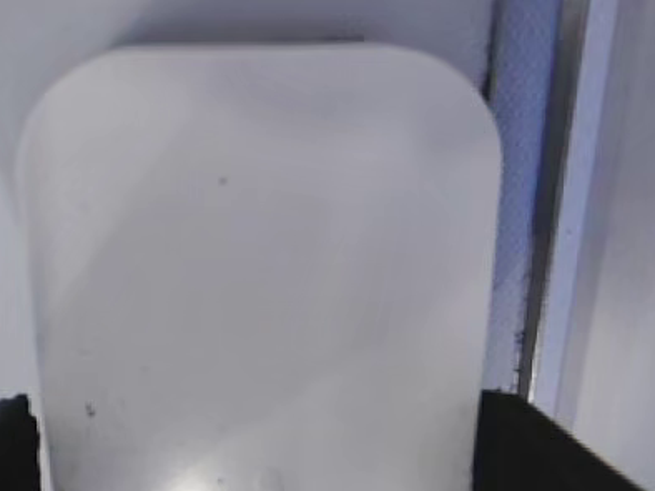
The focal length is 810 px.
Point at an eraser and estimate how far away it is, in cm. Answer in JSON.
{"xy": [258, 290], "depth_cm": 11.1}
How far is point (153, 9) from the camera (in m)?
0.128
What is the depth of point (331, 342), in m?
0.113
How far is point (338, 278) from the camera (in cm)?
11.1
